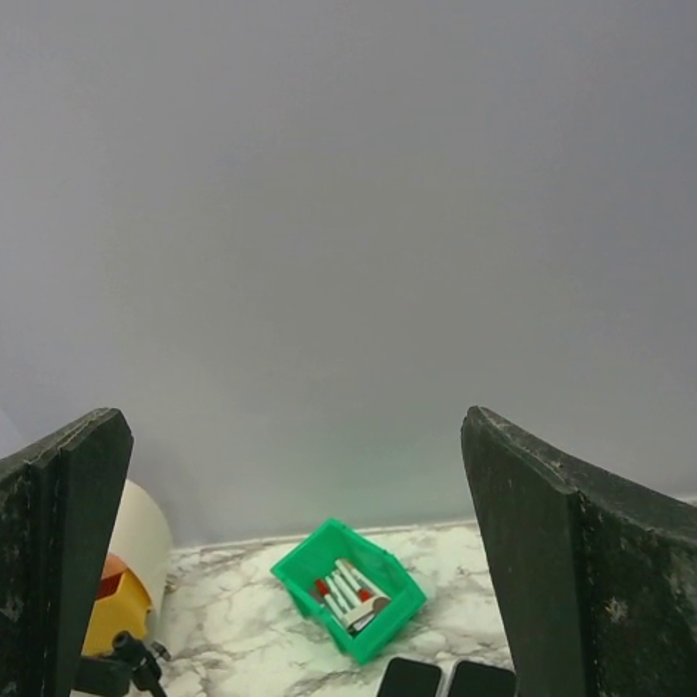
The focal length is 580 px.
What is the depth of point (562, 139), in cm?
60.1
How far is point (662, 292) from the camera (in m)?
0.654
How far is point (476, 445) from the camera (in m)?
0.136
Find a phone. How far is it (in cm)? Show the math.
Position in the image: (413, 675)
Opposite edges: (383, 677), (442, 677)
Size in the image = 442 − 383 = 59 px
Actual size ≈ 7.0 cm
Depth = focal length × actual size / size in the image = 580 × 7.0 / 59 = 68.8 cm
